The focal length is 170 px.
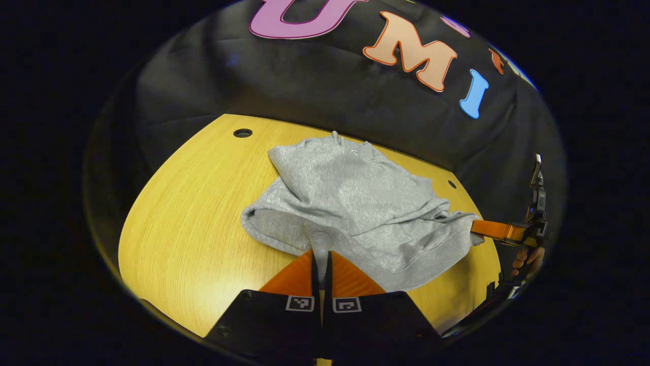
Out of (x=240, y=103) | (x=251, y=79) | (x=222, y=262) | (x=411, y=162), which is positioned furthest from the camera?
(x=411, y=162)

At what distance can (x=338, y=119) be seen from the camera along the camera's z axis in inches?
18.69

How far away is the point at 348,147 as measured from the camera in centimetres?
45.5

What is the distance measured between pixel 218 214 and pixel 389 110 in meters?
0.539

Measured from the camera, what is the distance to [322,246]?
0.469 ft

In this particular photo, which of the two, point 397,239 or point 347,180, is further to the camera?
point 347,180

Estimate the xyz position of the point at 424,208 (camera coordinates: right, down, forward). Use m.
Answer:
(0.215, 0.056, 0.301)

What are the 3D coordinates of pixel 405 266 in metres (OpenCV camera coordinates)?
(0.127, 0.143, 0.202)

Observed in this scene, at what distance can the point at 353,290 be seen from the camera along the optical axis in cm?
8.0

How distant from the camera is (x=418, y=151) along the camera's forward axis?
0.563m

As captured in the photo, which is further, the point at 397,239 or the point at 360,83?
the point at 360,83

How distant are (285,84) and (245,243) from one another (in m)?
0.464

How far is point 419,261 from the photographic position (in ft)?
0.660

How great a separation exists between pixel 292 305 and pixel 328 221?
6.93 inches

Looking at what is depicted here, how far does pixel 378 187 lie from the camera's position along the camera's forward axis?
1.072 feet

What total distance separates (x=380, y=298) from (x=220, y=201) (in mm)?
261

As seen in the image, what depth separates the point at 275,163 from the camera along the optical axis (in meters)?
0.301

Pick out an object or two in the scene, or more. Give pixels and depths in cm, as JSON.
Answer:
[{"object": "black cloth wall", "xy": [330, 97], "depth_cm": 41.5}, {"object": "yellow wooden table", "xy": [188, 213], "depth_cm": 18.6}, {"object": "grey sweatshirt", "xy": [355, 198], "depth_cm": 27.9}]
